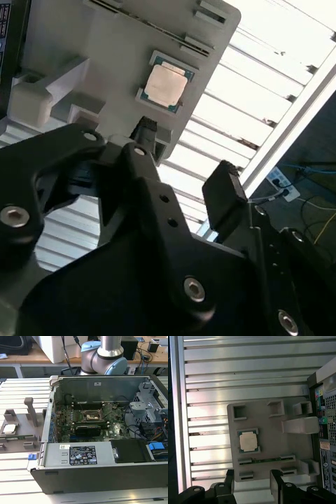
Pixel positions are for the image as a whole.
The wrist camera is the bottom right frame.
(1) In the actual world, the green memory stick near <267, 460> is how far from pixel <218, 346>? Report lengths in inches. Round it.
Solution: The distance of the green memory stick near <267, 460> from pixel <218, 346> is about 13 inches.
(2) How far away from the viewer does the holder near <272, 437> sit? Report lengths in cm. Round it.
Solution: Along the camera's viewing axis, the holder near <272, 437> is 37 centimetres out.
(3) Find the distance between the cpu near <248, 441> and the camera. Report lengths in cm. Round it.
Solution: The distance from the camera to the cpu near <248, 441> is 35 centimetres.
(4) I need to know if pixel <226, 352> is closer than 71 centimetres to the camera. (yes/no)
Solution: Yes.
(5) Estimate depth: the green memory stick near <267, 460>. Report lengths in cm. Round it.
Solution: The green memory stick near <267, 460> appears at a camera distance of 36 centimetres.
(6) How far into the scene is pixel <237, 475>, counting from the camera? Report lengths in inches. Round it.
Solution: Looking through the camera, pixel <237, 475> is about 14 inches away.
